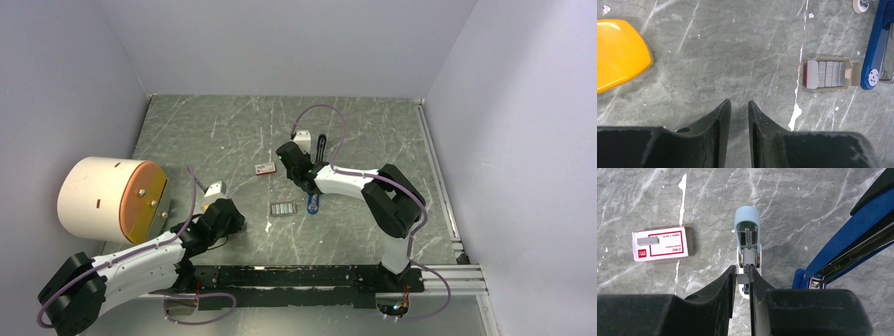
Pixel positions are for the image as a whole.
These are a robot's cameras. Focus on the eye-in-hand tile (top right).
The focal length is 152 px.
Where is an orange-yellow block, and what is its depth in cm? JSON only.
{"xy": [618, 52], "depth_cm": 10.1}
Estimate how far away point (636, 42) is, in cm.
10.6
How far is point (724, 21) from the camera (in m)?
0.15
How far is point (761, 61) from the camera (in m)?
0.17
